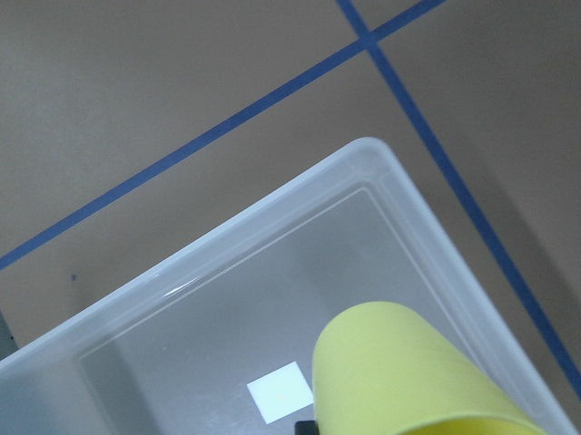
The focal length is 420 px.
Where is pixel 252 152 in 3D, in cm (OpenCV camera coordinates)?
(-3.1, -5.5, 34.2)

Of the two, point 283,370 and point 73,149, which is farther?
point 73,149

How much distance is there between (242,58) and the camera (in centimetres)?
34.5

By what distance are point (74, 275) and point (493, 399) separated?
34.8 centimetres

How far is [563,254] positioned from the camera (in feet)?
0.994

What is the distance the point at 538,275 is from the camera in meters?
0.305

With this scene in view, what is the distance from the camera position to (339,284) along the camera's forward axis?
0.328m

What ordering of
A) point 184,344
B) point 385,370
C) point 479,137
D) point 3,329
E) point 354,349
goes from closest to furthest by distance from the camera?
point 385,370
point 354,349
point 479,137
point 184,344
point 3,329

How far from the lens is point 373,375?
135 mm

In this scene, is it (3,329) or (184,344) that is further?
(3,329)

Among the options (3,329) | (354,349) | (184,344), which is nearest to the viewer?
(354,349)

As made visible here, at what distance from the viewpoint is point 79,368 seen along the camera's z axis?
0.362m

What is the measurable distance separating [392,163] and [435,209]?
0.110m

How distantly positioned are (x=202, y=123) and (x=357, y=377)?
0.266 metres

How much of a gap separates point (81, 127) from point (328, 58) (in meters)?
0.220

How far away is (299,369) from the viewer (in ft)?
1.089

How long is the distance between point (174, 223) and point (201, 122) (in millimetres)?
87

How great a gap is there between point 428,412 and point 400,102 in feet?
0.852

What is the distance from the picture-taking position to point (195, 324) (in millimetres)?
346

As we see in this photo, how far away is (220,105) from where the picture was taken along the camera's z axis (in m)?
0.347

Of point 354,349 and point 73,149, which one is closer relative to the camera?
point 354,349

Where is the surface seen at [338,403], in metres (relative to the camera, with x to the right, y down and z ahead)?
(0.015, 0.059, 0.135)

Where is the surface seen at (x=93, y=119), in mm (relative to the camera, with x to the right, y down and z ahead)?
(-172, -88, 366)
